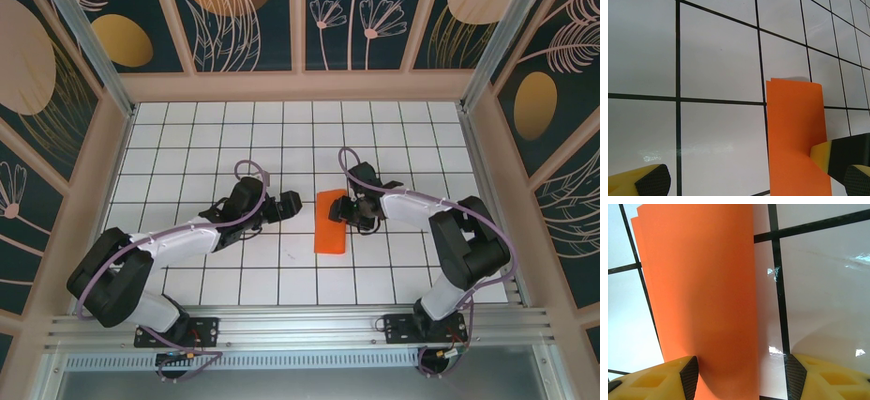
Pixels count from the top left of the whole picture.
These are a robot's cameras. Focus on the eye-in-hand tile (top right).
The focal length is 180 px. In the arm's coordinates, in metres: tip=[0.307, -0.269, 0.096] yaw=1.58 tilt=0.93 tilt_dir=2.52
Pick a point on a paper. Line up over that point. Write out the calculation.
Paper: pixel (797, 147)
Going straight down, the gripper lands at: (695, 163)
Gap right in the image ≈ 0.134 m
Gap up in the image ≈ 0.015 m
Image right, in the arm's axes = (cos(yaw), sin(yaw)) = (cos(1.58), sin(1.58)) = (-0.009, 1.000)
Image up, in the arm's axes = (-sin(yaw), cos(yaw)) = (-1.000, -0.009)
Move = gap right · image right + gap up · image up = 0.134 · (-0.009, 1.000) + 0.015 · (-1.000, -0.009) = (-0.016, 0.134) m
Goal = tip + move = (0.307, -0.269) + (-0.016, 0.134) = (0.291, -0.135) m
Distance to move = √((-0.016)² + 0.134²) = 0.135 m
Already lined up (within 0.02 m)? 0.135 ≥ 0.02, so no
